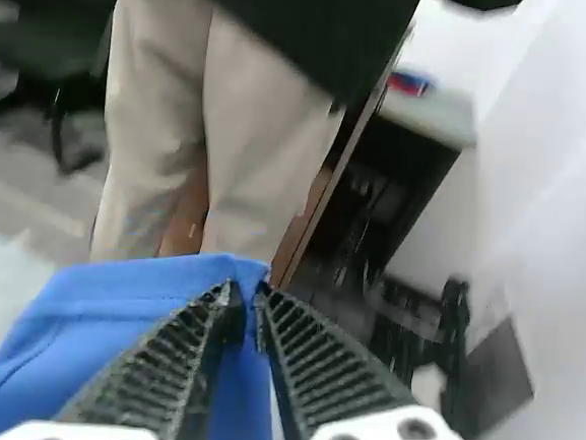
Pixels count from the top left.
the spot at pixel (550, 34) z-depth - 116.5cm
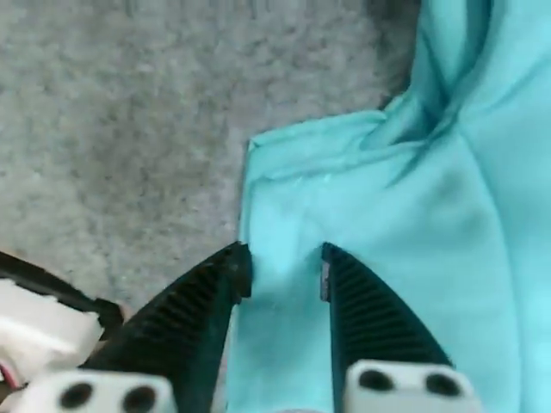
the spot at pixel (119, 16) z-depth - 9.0cm
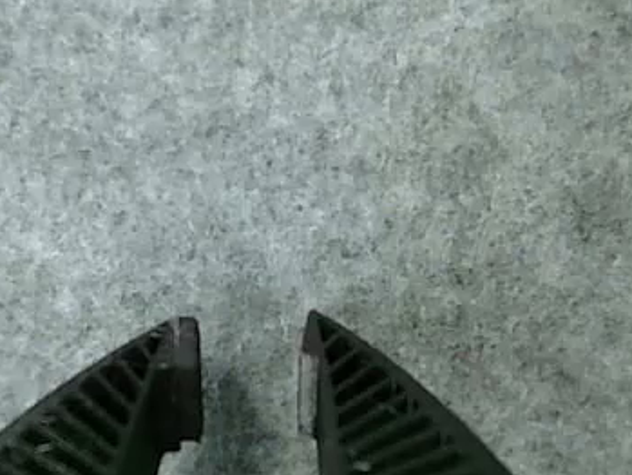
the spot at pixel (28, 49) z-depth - 13.6cm
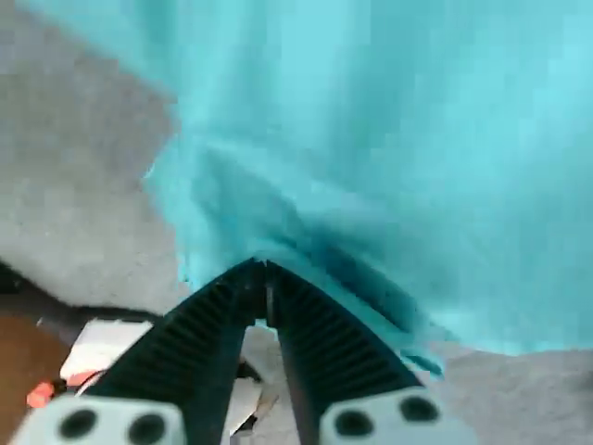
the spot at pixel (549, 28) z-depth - 9.4cm
